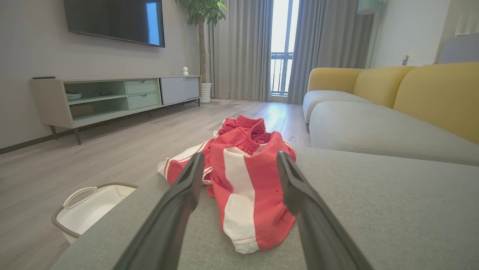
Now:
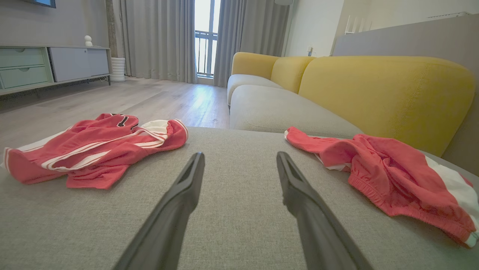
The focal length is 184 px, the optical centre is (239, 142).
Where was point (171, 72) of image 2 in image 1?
[248, 92]
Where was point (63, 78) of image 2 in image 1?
[168, 101]
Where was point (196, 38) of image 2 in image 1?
[272, 59]
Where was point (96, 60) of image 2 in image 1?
[190, 86]
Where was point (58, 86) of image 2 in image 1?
[164, 108]
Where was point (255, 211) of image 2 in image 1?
[397, 246]
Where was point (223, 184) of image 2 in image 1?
[350, 210]
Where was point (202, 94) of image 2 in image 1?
[277, 111]
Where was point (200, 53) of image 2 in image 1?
[275, 73]
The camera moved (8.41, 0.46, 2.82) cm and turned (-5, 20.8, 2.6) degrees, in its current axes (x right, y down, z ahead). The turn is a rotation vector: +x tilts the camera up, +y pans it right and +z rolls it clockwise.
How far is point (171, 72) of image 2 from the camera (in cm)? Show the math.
In image 1: (248, 92)
Lens distortion: small
With the camera's turn undone = (248, 92) rotated by (5, -20.8, -2.6) degrees = (175, 72)
Shift in x = 175 − 171 = 4 px, too small to triangulate
Depth ≈ 360.5 cm
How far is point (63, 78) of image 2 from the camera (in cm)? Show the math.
In image 1: (168, 101)
Lens distortion: too large to triangulate
Depth ≈ 178.4 cm
